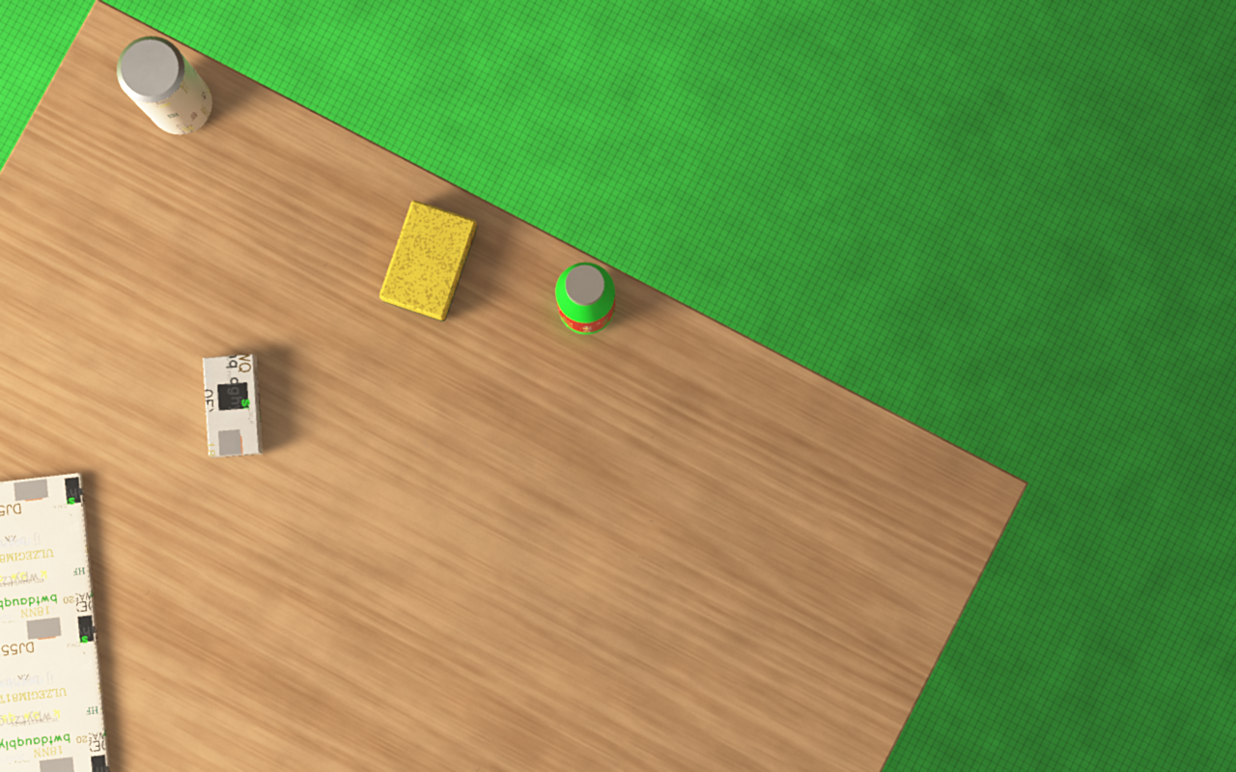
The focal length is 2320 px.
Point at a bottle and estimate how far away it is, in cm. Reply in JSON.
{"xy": [585, 297], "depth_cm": 179.1}
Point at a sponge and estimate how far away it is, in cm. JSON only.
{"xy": [428, 261], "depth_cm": 190.7}
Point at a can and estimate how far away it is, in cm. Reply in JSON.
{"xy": [164, 85], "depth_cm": 180.9}
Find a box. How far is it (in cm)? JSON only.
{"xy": [233, 405], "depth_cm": 190.0}
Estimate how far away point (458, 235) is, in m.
1.909
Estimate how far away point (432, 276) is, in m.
1.906
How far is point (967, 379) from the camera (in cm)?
266.3
